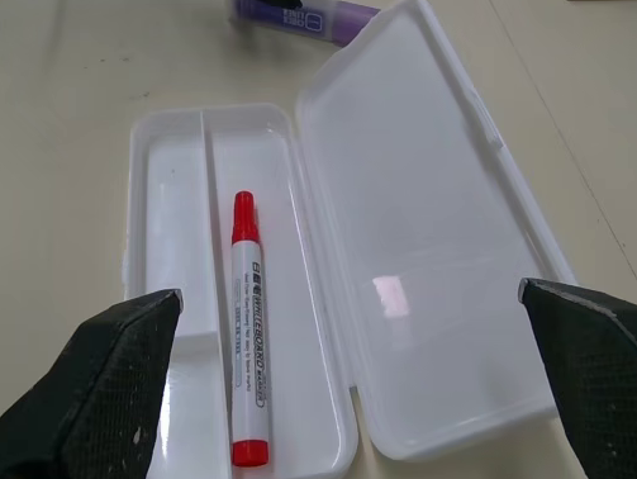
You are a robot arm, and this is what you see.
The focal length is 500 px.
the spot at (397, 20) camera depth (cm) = 24
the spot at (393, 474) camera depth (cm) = 20
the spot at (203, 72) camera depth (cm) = 32
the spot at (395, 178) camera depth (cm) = 23
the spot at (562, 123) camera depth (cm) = 34
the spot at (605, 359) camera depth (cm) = 7
